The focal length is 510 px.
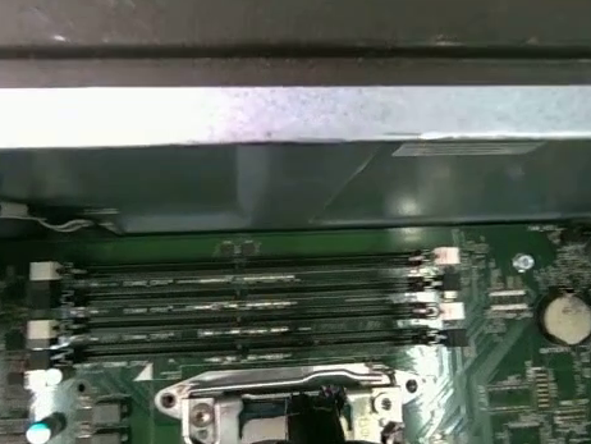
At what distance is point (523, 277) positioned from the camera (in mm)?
216

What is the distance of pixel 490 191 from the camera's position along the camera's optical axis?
0.505 ft

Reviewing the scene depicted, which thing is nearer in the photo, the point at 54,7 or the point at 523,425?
the point at 54,7

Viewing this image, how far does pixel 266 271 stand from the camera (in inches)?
7.94

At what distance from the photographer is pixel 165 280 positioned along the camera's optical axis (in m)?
0.197

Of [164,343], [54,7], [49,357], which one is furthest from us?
[164,343]

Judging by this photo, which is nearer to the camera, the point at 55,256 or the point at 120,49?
the point at 120,49

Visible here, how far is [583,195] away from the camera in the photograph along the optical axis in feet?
0.557

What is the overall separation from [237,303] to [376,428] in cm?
7.1

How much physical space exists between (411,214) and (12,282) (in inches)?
6.07

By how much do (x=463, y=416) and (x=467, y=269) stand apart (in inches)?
2.32

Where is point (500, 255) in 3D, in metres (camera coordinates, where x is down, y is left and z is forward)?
(0.014, -0.087, 0.216)

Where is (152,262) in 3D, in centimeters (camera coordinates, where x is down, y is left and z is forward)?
(1.6, 5.6, 19.8)

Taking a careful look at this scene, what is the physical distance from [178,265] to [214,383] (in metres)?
0.047

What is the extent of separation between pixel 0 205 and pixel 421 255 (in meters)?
0.151

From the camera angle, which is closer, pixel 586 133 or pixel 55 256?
pixel 586 133

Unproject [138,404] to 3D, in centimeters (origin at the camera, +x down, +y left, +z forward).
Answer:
(7.0, 6.0, 19.1)

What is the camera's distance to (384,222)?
203mm

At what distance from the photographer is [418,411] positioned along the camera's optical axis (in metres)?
0.202

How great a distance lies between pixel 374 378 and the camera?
19.9cm

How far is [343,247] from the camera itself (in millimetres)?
207

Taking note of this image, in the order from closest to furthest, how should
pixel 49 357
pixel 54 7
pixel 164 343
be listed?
pixel 54 7
pixel 49 357
pixel 164 343

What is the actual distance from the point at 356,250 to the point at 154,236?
8.1 cm
